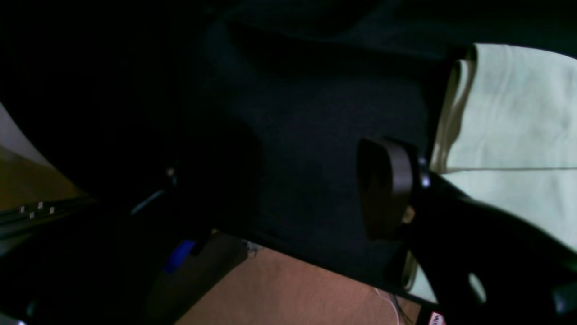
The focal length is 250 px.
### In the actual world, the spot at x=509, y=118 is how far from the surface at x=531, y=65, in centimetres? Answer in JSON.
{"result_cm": 3.3}

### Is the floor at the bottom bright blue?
No, the floor at the bottom is brownish.

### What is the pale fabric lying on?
a black surface

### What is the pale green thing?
a folded piece of fabric

